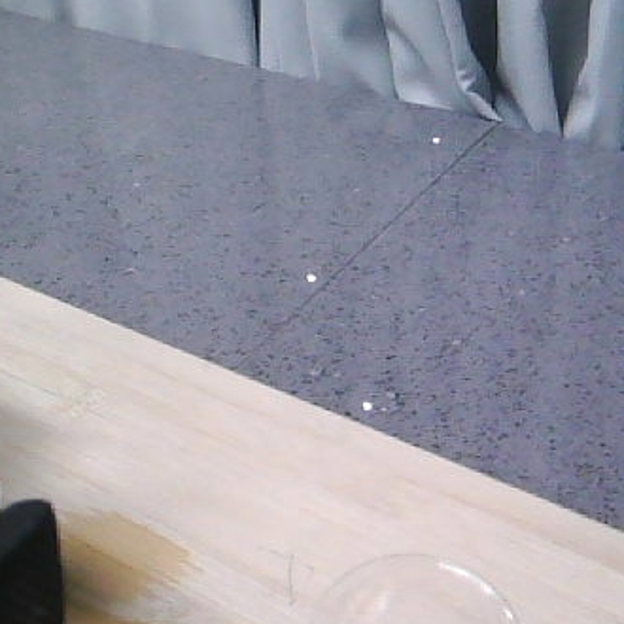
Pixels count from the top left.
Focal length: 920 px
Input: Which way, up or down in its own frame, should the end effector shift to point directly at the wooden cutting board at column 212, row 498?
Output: Down
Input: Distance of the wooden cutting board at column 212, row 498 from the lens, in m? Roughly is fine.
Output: 0.33 m
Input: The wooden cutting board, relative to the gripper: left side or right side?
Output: Left
